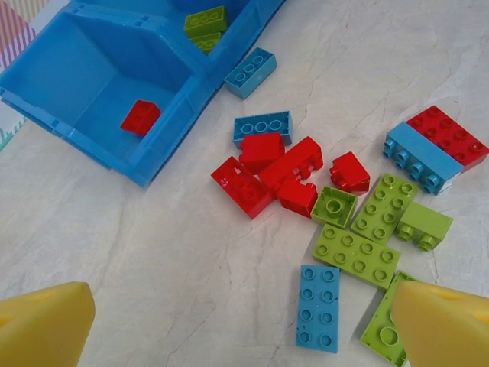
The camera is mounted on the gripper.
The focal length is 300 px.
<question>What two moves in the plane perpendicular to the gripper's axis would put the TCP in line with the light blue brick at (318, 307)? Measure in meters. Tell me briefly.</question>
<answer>You'd move 0.062 m right and 0.120 m down.</answer>
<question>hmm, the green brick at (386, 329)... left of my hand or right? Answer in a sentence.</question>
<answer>Compared with the jaws, the green brick at (386, 329) is off to the right.</answer>
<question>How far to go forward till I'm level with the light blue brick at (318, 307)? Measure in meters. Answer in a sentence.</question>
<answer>In the pointing direction, the distance still to close between the jaws and the light blue brick at (318, 307) is 0.103 m.</answer>
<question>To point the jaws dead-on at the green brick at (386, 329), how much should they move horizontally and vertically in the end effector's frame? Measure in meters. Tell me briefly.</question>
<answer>Move 0.110 m right and 0.124 m down.</answer>
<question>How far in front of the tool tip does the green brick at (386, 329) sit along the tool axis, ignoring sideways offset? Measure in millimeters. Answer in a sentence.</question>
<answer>For the fingertips to be even with the green brick at (386, 329), the arm must advance 85 mm.</answer>
